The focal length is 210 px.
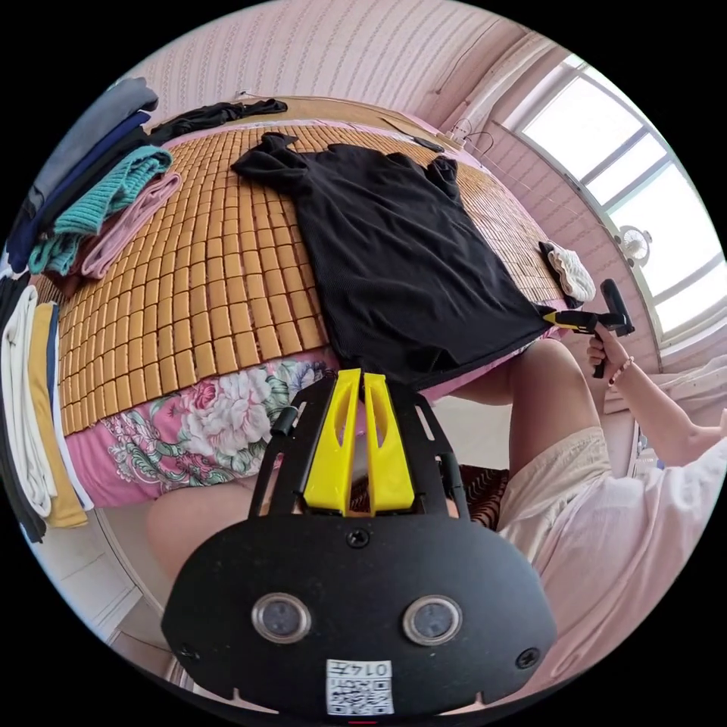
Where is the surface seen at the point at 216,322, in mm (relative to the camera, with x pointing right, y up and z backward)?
(-188, 62, -223)

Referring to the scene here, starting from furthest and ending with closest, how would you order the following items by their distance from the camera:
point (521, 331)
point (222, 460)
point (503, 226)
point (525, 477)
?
point (503, 226)
point (521, 331)
point (525, 477)
point (222, 460)

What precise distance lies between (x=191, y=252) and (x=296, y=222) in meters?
0.18

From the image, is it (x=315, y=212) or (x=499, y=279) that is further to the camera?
(x=499, y=279)

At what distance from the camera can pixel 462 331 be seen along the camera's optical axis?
1.115 ft

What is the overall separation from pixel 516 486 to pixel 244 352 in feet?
1.55

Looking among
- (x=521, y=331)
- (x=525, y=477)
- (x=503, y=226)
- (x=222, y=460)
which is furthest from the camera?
(x=503, y=226)

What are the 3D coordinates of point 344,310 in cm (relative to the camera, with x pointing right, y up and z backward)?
(-2.9, 8.2, -27.5)

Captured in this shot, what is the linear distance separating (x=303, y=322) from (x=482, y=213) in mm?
697

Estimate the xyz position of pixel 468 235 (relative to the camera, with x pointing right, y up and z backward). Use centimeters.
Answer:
(24.8, 33.3, -42.1)

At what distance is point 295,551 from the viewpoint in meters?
0.04

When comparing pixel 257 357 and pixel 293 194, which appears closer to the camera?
pixel 257 357

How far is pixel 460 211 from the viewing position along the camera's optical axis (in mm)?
447

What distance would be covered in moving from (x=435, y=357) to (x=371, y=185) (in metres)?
0.40

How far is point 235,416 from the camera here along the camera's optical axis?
0.21 meters

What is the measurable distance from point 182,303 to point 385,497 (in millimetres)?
321

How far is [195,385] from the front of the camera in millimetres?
203

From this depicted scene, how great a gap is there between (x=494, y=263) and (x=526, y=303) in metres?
0.13

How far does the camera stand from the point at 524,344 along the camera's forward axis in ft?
1.30

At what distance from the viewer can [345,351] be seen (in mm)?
262

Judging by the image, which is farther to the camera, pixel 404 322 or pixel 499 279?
pixel 499 279

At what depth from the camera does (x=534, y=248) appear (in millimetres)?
608

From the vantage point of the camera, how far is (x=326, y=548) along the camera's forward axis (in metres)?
0.04
